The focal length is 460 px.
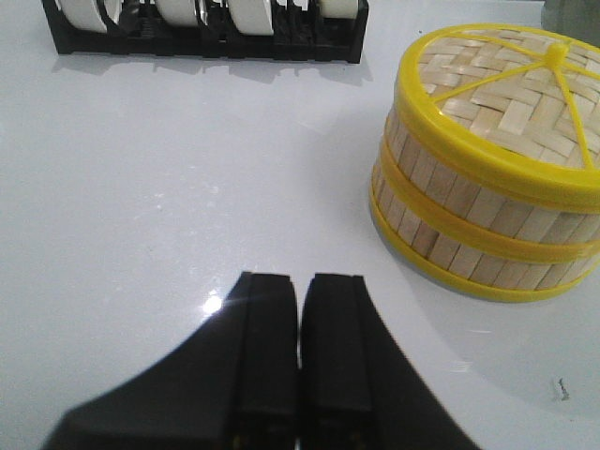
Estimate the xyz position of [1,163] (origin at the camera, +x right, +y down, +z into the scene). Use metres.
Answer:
(-0.294, -0.040, 0.456)

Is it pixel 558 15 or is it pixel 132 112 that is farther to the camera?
pixel 558 15

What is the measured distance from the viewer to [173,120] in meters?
0.527

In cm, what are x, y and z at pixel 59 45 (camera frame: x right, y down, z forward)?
(-31.1, -20.4, 59.7)

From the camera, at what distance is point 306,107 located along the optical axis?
567 millimetres

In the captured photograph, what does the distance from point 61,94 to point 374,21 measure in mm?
474

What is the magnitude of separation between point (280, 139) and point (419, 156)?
20.8 centimetres

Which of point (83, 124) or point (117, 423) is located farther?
point (83, 124)

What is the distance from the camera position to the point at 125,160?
47.2 cm

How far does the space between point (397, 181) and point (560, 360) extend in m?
0.185

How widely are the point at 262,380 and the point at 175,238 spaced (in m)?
0.345

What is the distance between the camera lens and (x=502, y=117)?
1.046 ft

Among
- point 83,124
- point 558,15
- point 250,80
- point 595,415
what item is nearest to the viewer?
point 595,415

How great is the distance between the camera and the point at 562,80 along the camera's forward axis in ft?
1.106

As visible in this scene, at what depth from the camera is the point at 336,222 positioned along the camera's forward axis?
17.24 inches

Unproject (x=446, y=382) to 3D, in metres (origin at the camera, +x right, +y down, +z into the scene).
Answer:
(0.106, 0.130, 0.338)

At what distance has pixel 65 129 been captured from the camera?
0.500m

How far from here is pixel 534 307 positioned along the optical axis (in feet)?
1.275

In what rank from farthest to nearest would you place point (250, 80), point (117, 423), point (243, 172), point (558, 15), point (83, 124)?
point (558, 15)
point (250, 80)
point (83, 124)
point (243, 172)
point (117, 423)

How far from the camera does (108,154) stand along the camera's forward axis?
1.566 feet

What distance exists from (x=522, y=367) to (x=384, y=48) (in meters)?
0.485

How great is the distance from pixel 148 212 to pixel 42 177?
115mm

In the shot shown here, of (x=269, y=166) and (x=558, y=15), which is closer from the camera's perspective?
(x=269, y=166)
